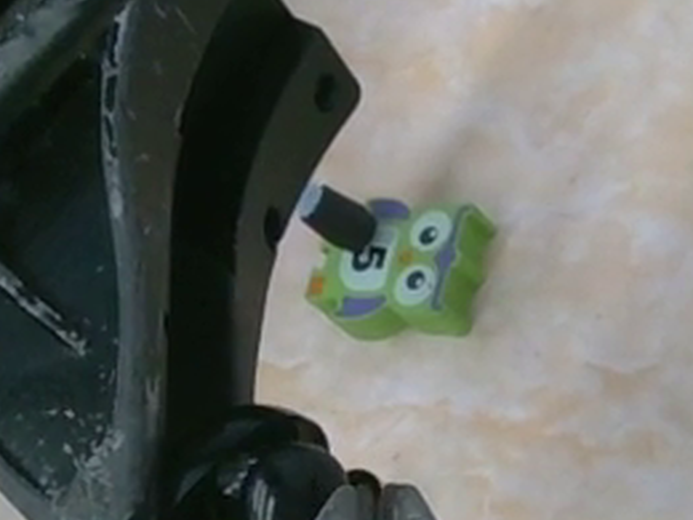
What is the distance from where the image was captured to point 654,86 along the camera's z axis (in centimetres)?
44.2

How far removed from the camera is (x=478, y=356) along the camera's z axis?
0.427 meters

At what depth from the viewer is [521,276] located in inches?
17.08

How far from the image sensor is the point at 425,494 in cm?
41.0

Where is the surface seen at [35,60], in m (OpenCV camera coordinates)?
(-0.047, -0.030, 0.181)

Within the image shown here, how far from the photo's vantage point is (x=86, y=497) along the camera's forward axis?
6.36 inches

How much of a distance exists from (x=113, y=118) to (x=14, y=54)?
1.8 centimetres

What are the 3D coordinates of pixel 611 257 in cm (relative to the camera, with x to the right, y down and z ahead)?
(9.7, -0.1, 41.6)

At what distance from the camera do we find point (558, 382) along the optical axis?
1.320 ft

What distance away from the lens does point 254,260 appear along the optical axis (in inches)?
8.53

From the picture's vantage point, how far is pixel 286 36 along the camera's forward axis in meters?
0.238

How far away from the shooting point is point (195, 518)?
0.162 meters

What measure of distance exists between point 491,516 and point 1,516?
0.833 feet

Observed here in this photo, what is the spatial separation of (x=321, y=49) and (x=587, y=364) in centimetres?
20.1

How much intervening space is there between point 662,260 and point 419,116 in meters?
0.144

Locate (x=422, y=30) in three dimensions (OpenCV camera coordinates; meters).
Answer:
(0.035, -0.103, 0.531)
